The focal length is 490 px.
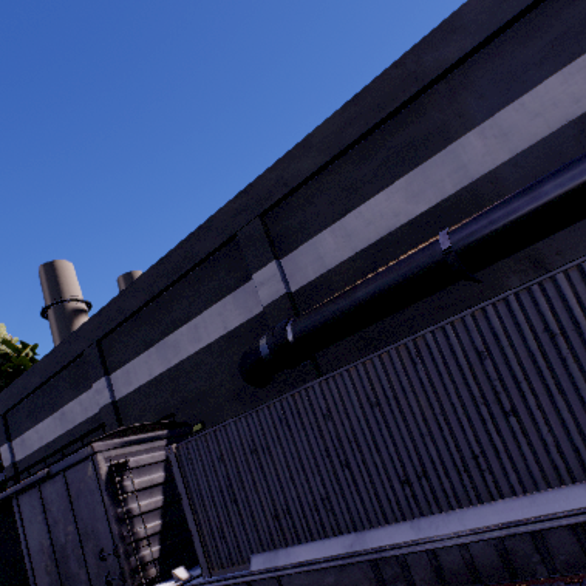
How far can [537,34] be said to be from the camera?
439 inches

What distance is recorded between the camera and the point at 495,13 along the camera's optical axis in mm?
11423

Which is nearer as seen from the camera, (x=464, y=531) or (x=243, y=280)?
(x=464, y=531)

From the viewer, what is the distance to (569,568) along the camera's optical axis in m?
5.54

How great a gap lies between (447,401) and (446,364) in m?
0.50

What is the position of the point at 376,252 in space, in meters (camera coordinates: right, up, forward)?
(2.03, 0.90, 12.70)

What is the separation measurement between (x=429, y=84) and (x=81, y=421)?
677 inches

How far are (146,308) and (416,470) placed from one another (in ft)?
43.0

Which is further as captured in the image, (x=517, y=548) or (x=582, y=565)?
(x=517, y=548)

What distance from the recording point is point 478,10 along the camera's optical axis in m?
11.6

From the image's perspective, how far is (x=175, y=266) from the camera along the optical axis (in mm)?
16503

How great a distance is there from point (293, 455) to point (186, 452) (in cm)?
259

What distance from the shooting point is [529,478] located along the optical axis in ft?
19.6

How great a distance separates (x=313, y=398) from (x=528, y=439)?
123 inches

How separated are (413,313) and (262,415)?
5.19 metres

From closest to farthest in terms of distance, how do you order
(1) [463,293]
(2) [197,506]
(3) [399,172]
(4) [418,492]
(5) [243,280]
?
(4) [418,492]
(2) [197,506]
(1) [463,293]
(3) [399,172]
(5) [243,280]

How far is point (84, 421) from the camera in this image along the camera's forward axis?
19.5 metres

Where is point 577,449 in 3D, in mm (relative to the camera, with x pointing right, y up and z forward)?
(3282, -1839, 5726)

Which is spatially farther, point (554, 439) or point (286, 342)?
point (286, 342)

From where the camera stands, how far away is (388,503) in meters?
6.94

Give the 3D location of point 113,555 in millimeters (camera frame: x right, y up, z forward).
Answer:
(-3930, -5751, 9885)

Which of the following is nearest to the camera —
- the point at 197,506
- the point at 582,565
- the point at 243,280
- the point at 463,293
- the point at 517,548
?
the point at 582,565

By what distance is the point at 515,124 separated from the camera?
11.2 metres
